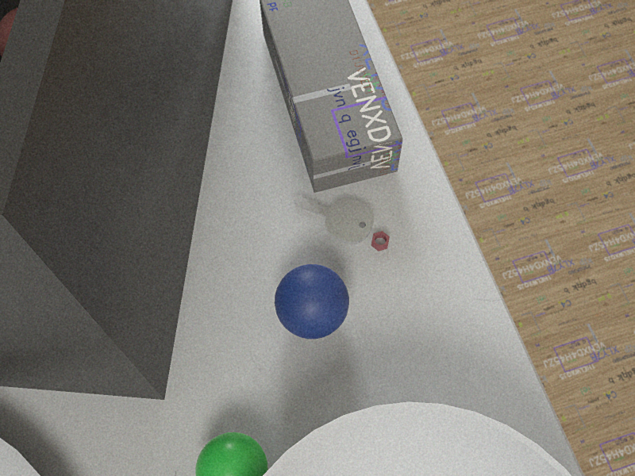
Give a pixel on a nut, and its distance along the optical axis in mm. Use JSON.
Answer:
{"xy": [380, 236], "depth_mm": 436}

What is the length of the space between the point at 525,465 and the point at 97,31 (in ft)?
0.833

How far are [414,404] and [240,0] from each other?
31.3 centimetres

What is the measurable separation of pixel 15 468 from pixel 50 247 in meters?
0.181

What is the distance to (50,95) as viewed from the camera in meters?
0.226

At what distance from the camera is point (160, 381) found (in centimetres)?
38.9

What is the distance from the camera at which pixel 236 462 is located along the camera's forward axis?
0.352 m

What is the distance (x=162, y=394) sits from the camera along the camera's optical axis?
1.294ft

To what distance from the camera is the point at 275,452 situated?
1.273ft

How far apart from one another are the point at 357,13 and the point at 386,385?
254mm

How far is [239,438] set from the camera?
36.3 centimetres

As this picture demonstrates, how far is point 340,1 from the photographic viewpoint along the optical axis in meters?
0.464

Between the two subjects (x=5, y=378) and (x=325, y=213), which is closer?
(x=5, y=378)

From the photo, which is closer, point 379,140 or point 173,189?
point 173,189

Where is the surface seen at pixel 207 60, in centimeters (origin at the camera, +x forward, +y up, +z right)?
(44.7, 10.5, -6.5)

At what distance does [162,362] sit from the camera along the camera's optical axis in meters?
0.389

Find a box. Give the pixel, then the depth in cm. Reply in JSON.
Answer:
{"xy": [331, 91], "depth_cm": 43.6}

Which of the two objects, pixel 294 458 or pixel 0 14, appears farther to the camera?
pixel 0 14

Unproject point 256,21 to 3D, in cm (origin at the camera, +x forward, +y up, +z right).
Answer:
(50.6, 14.5, -4.1)
